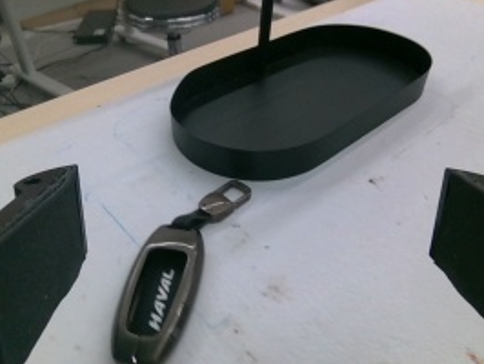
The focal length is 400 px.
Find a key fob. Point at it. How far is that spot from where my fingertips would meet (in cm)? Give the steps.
Where the fingertips would meet: at (252, 190), depth ≈ 11.4 cm
Key fob: at (162, 279), depth ≈ 22.1 cm
Ahead = object depth - fingertip depth = 22.1 - 11.4 = 10.7 cm
Right of the fingertips ≈ -4.1 cm
Down from the fingertips ≈ 5.7 cm
Total distance = sqrt(ahead^2 + right^2 + down^2) = sqrt(10.7^2 + (-4.1)^2 + 5.7^2) = 12.8 cm
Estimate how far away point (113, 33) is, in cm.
219.3
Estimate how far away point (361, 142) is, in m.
0.343
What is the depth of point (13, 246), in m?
0.066
